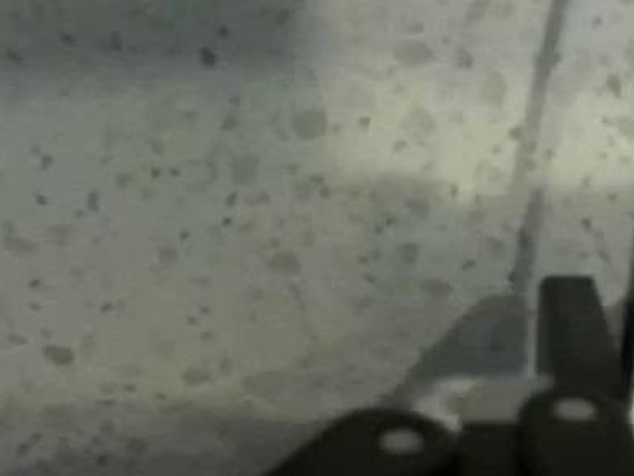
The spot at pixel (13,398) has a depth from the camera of 7.2 in.
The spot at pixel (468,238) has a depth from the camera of 7.0 in.
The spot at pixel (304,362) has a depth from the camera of 7.2 in.
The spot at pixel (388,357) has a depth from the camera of 7.3 in.
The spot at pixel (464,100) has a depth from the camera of 6.7 in.
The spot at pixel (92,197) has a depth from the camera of 6.8 in.
